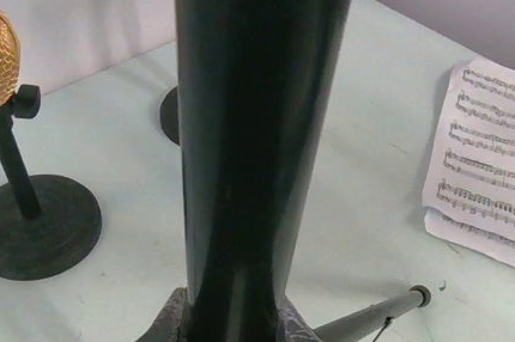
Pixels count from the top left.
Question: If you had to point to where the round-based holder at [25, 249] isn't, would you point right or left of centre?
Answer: right

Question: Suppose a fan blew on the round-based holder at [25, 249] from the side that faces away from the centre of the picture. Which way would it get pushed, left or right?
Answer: right

